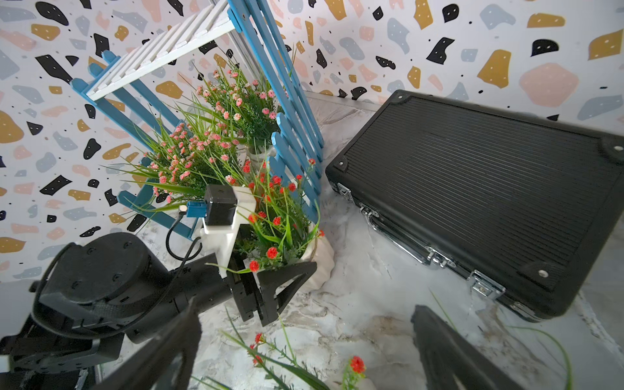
(1) Give the distance from the end effector fingertips to the black briefcase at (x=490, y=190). [m] No need to be exact. Tell me briefly.
Solution: Looks like 0.27 meters.
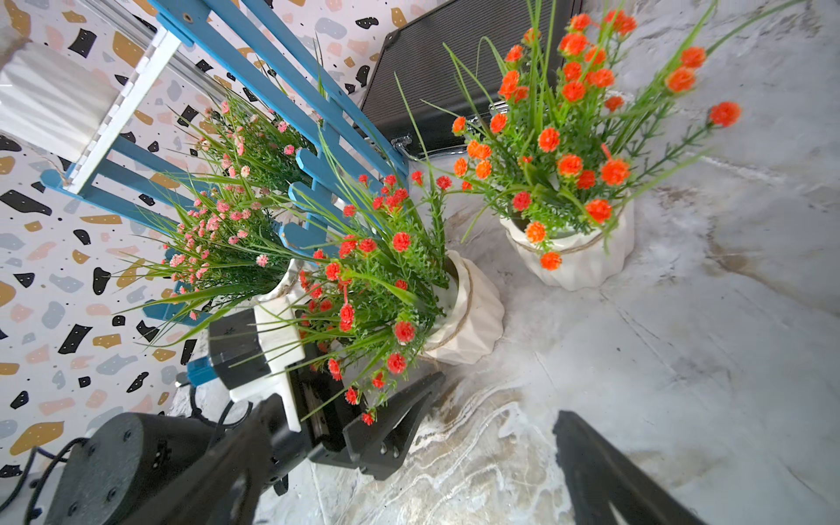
(2) Give the distance from the end effector fingertips to the neighbour pot at (x=590, y=265). [m] No need to be exact. Tell me briefly.
Solution: Looks like 0.18 meters.
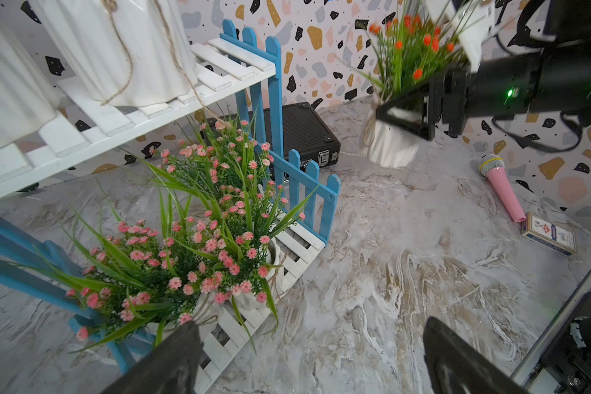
(3) Give the distance from the end effector fingertips to the neighbour pot at (x=95, y=40). [m] No need to be exact. Tell me briefly.
Solution: Looks like 0.21 meters.
